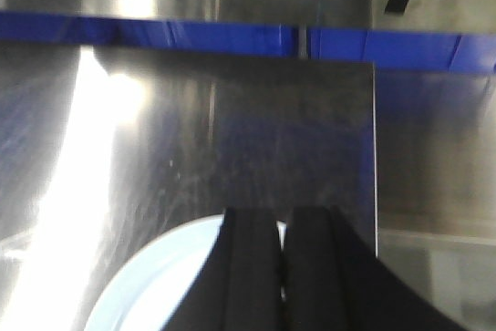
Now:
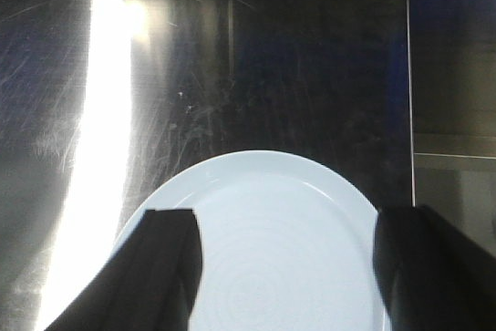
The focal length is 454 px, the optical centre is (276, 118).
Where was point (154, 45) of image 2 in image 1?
[146, 119]
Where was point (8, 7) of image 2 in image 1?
[18, 79]
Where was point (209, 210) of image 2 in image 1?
[191, 271]
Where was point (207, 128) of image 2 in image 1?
[193, 194]
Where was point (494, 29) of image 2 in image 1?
[458, 120]
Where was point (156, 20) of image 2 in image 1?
[153, 97]
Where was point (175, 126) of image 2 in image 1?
[164, 191]
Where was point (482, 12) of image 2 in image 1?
[447, 104]
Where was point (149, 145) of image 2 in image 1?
[139, 209]
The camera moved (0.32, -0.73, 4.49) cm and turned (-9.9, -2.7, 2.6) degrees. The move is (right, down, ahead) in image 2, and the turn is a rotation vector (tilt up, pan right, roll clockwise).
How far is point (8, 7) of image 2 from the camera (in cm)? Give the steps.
In image 1: (18, 79)
Lens distortion: small
Corrected for the turn = (18, 79) rotated by (9.9, 2.7, -2.6) degrees = (36, 12)
Parallax in x = 36 - 8 = 28 px
Pixels from centre = 36 - 276 = -240 px
Depth = (focal length * move right - pixels from centre * move ahead) / parallax = (454 * 0.32 - (-240) * 4.49) / 28 = (145.28 - (-1077.6)) / 28 = 1222.88 / 28 = 43.7 cm
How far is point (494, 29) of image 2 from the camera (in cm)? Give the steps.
In image 1: (458, 120)
Lens distortion: small
Corrected for the turn = (458, 120) rotated by (9.9, 2.7, -2.6) degrees = (485, 31)
Parallax in x = 485 - 494 = -9 px, too small to triangulate
Depth by eye ~ 88.4 cm
